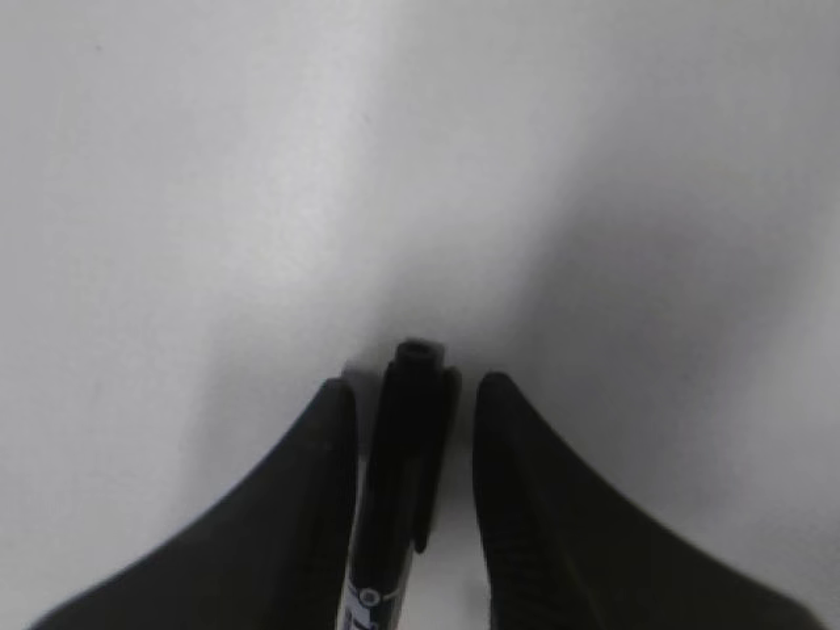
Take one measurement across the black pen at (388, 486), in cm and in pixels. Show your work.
Real span ≈ 1.4 cm
Endpoints: (363, 481), (434, 496)
Apparent span = √((434 - 363)² + (496 - 481)²) = 73 px
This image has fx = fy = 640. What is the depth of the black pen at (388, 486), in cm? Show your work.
Depth = focal length · real span / apparent span = 640 · 1.4 / 73 = 12.3 cm
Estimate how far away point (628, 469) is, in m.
0.121
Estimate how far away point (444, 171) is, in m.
0.107
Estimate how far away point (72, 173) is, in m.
0.112
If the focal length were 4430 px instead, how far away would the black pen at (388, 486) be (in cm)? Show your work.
Depth = focal length · real span / apparent span = 4430 · 1.4 / 73 = 85.0 cm
